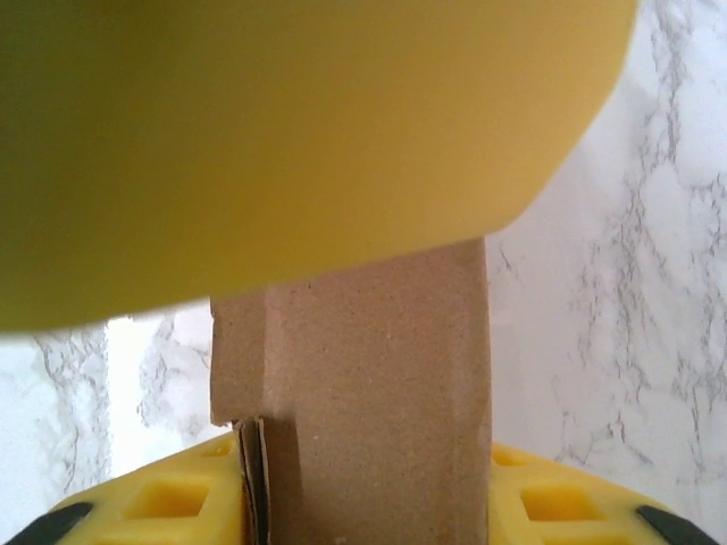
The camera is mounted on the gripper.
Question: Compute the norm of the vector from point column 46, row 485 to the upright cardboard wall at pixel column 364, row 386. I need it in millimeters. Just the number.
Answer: 224

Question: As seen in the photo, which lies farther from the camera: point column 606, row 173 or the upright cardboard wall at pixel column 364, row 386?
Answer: point column 606, row 173

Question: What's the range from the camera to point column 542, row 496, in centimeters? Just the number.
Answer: 7.1

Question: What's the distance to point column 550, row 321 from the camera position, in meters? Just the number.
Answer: 0.248

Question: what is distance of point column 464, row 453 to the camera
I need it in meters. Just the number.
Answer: 0.070

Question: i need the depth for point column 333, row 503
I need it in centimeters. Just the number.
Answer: 7.1

